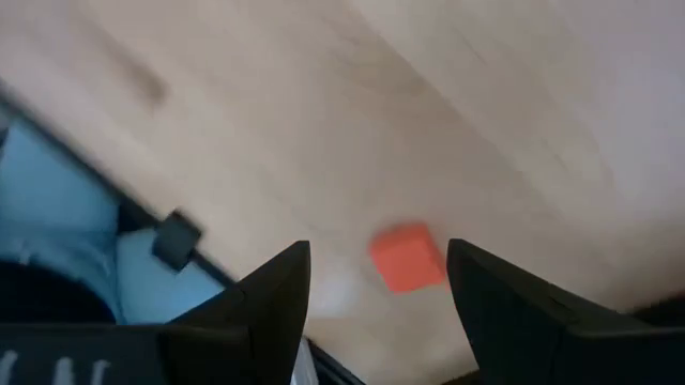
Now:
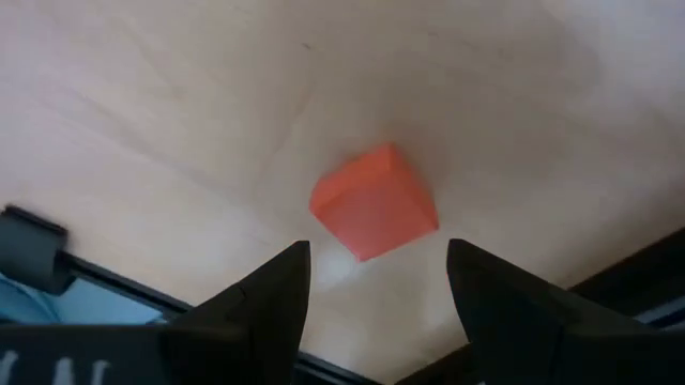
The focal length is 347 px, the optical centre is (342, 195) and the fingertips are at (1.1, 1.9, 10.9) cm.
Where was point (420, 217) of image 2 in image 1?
[434, 270]
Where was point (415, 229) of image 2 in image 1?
[433, 276]
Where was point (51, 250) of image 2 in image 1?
[190, 244]
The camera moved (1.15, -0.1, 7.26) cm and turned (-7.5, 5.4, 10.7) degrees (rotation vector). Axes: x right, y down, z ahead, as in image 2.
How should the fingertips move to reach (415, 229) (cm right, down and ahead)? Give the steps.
In image 1: (433, 276)
Lens distortion: small
Without the rotation = (433, 276) rotated by (7.5, -5.4, -10.7) degrees = (406, 214)
Disparity in y = 214 - 229 = -15 px
Pixels from centre = 214 - 195 = 19 px
Depth = (focal length * move down - pixels from centre * move ahead) / disparity = (347 * (-0.1) - 19 * 7.26) / (-15) = (-34.7 - 137.94) / (-15) = -172.64 / (-15) = 11.5 cm
Right of the camera = (x - centre x) * depth / focal length = (415 - 342) * 11.5 / 347 = 2.4 cm
Down from the camera = (y - centre y) * depth / focal length = (229 - 195) * 11.5 / 347 = 1.1 cm
Offset = (right, down, depth) - fingertips = (2.4, 1.1, 11.5) - (1.1, 1.9, 10.9) = (1.3, -0.8, 0.6) cm
Between the fingers? maybe
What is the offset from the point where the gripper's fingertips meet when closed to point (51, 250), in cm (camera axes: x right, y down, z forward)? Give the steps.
In image 1: (190, 244)
Lens distortion: small
Without the rotation = (190, 244) rotated by (7.5, -5.4, -10.7) degrees = (160, 231)
Disparity in x = 160 - 51 = 109 px
Pixels from centre = 160 - 342 = -182 px
Depth = (focal length * move right - pixels from centre * move ahead) / disparity = (347 * 1.15 - (-182) * 7.26) / 109 = (399.05 - (-1321.32)) / 109 = 1720.37 / 109 = 15.8 cm
Right of the camera ≈ -13.4 cm
Down from the camera ≈ 2.6 cm
Offset = (right, down, depth) - fingertips = (-13.4, 2.6, 15.8) - (1.1, 1.9, 10.9) = (-14.5, 0.7, 4.9) cm
Between the fingers? no
